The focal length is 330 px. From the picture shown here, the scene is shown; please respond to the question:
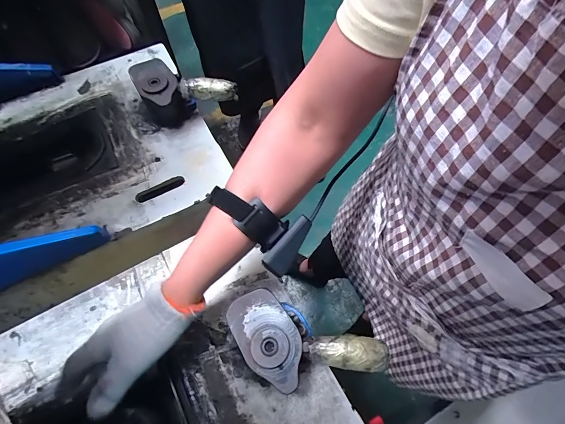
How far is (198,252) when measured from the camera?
1.065 ft

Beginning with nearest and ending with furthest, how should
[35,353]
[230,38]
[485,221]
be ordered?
1. [485,221]
2. [35,353]
3. [230,38]

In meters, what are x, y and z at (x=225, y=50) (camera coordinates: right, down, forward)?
(-0.173, -0.493, 0.995)

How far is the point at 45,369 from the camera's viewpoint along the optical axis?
16.44 inches

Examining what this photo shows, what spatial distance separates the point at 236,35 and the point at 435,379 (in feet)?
3.25

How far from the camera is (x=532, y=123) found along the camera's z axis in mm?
159

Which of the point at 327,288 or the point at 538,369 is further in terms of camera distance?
the point at 327,288

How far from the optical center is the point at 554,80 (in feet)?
0.48

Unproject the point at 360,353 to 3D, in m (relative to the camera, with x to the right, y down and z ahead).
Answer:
(0.083, 0.151, 0.348)

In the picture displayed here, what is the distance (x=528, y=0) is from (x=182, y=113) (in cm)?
53.4

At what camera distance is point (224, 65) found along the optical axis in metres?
1.02

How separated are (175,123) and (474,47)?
0.51 metres

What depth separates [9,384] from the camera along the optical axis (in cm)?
41.0

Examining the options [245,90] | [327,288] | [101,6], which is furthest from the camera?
[327,288]

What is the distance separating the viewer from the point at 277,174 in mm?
325

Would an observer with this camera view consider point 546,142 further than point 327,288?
No

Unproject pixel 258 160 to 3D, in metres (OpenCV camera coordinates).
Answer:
(-0.025, -0.052, 0.330)

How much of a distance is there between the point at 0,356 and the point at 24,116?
0.42 metres

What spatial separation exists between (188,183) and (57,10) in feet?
2.26

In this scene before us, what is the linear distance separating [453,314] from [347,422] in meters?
0.19

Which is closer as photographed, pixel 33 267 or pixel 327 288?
pixel 33 267

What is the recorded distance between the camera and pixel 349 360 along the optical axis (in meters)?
0.35

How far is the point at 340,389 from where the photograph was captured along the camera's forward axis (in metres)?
0.40
